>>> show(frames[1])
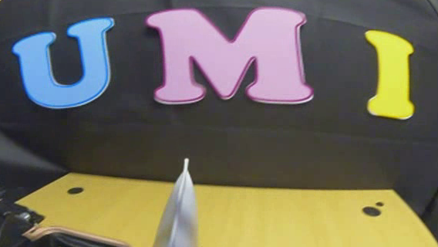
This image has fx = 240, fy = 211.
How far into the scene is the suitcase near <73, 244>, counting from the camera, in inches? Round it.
11
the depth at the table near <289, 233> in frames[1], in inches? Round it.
17
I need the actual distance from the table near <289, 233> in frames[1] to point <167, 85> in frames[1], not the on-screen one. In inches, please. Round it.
19
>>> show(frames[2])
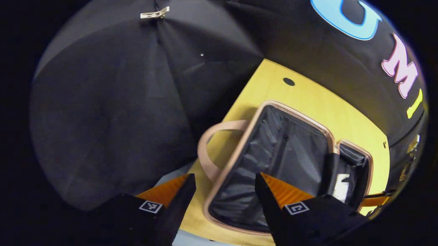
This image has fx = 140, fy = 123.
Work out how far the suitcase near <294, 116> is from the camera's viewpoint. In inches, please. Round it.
12
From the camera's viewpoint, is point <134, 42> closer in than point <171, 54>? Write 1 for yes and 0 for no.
1
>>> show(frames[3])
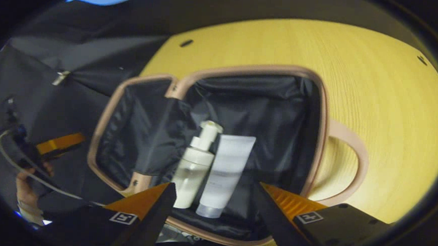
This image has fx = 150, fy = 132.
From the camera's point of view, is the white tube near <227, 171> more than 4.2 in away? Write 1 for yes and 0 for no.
1
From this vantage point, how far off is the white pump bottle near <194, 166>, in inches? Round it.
9
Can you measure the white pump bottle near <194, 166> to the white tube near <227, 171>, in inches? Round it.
2
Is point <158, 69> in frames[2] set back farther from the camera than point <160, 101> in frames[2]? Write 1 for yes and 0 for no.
0
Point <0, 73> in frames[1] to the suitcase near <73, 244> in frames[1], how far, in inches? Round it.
26
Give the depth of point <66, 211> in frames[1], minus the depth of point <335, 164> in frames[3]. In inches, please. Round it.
12
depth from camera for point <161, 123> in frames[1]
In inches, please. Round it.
23
